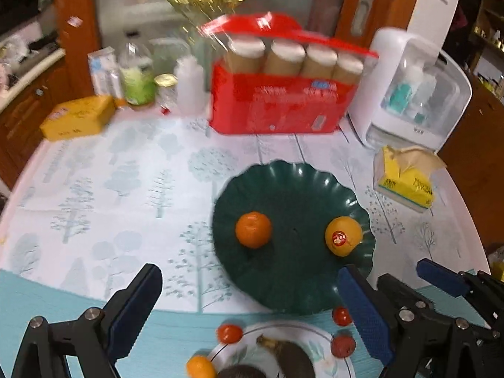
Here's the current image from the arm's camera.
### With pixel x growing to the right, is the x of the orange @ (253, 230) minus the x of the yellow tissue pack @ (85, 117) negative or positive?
Positive

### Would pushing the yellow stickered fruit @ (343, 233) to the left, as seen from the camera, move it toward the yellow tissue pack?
Yes

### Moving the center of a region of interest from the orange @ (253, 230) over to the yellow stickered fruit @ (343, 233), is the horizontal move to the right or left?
Right

